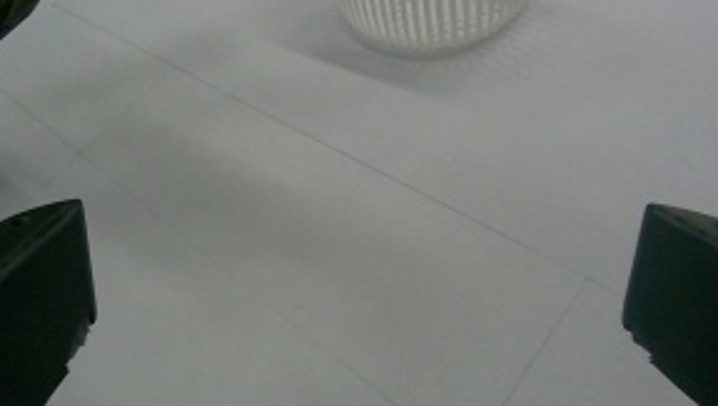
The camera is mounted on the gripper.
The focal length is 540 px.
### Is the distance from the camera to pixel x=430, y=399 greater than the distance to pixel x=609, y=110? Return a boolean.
false

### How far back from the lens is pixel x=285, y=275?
Depth: 10.7in.

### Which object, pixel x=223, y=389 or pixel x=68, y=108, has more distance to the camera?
Farther: pixel x=68, y=108

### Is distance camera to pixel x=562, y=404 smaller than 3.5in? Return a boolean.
false

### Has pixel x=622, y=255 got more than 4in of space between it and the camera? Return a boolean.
true

